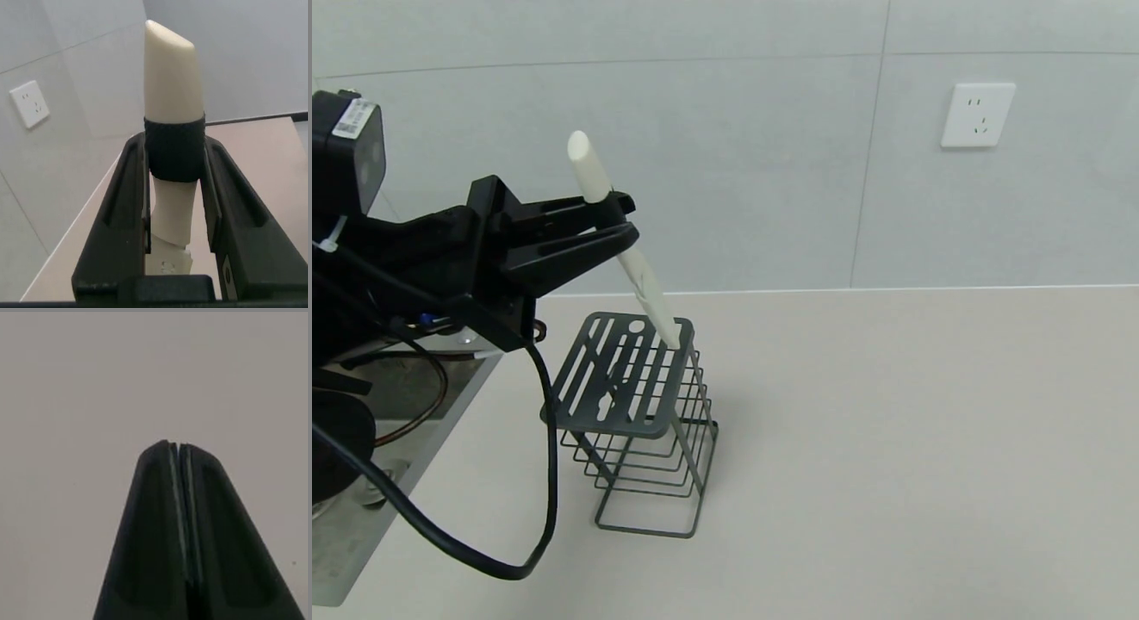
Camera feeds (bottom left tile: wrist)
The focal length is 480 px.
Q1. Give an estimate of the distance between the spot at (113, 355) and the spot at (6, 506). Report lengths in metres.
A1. Close to 0.203 m.

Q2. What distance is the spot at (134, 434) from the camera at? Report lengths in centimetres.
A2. The depth is 41.2 cm.

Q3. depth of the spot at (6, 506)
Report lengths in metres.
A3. About 0.364 m from the camera.

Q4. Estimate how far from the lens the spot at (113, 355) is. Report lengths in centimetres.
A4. Depth: 48.9 cm.

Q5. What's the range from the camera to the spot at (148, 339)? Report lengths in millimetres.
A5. The depth is 507 mm.

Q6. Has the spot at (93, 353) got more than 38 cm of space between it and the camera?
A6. Yes

